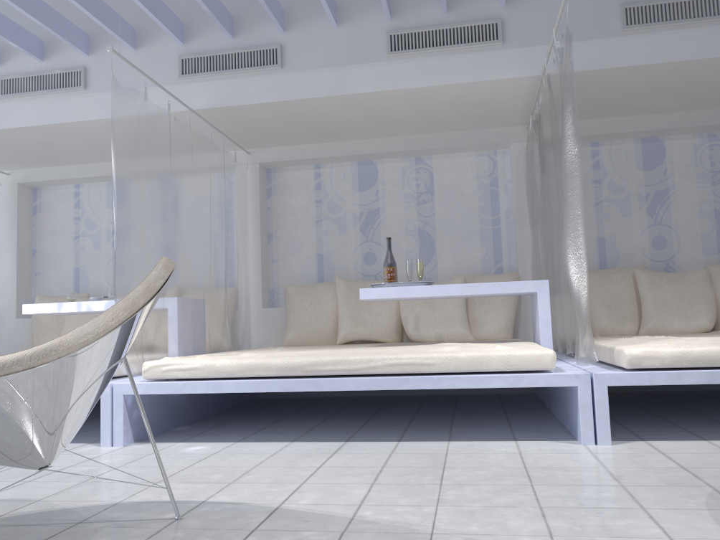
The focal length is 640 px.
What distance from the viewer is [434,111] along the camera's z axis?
4429mm

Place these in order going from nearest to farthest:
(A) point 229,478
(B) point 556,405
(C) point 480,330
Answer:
(A) point 229,478 → (B) point 556,405 → (C) point 480,330

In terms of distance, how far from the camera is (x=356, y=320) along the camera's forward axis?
4.72 meters

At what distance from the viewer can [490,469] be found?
2.30 m

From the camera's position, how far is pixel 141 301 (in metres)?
1.66

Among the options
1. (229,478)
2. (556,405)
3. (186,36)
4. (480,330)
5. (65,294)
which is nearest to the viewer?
(229,478)

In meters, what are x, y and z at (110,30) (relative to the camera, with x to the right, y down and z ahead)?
(-1.58, -1.52, 4.02)

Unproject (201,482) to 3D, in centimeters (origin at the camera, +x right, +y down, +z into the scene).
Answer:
(-56, 75, 226)

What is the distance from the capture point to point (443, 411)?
151 inches

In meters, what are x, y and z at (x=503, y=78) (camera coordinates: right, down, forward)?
(0.88, -1.17, 3.88)

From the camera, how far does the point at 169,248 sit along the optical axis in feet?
12.3

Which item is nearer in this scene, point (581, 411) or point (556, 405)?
point (581, 411)

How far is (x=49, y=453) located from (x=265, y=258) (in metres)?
3.71

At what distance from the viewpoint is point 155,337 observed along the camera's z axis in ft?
11.6

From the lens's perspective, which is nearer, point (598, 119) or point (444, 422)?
point (444, 422)

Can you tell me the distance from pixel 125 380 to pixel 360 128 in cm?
252

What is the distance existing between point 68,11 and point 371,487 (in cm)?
402

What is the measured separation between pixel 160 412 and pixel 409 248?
7.97 feet

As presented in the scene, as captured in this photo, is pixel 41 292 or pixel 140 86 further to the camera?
pixel 41 292

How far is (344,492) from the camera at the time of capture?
6.72ft

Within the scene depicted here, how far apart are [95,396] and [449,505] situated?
104 cm

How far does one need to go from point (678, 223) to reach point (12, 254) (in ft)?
17.9

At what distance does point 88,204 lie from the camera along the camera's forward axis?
18.5 feet
